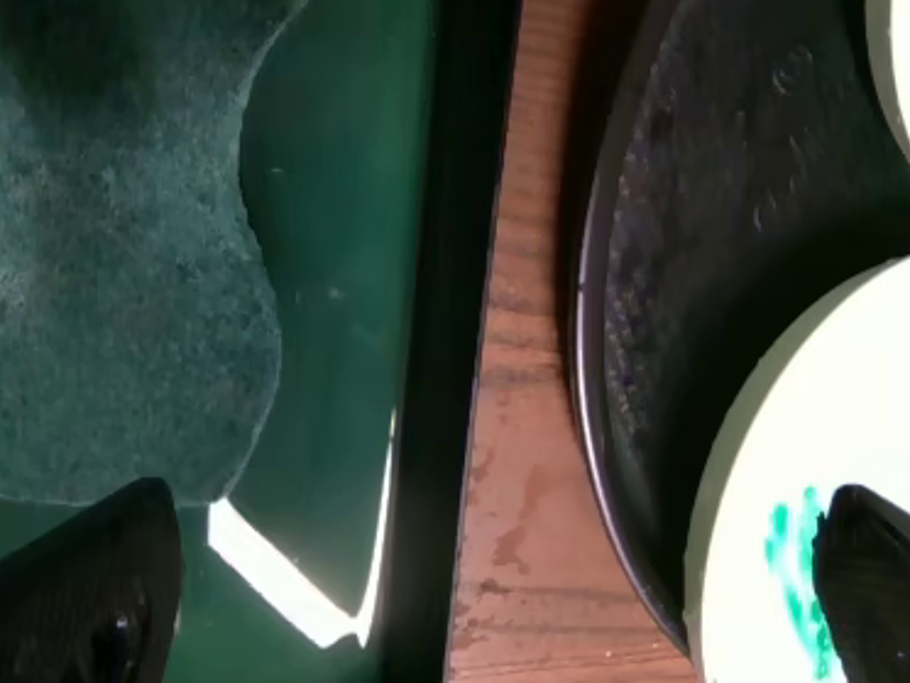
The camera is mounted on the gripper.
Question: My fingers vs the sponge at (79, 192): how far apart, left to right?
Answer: 0.077 metres left.

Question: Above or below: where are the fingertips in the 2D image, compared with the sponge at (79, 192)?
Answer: Below.

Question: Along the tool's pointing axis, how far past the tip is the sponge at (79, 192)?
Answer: 0.065 metres.

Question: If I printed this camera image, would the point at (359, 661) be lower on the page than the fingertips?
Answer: Yes.

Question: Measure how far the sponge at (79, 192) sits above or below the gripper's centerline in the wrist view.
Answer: 0.017 metres up.

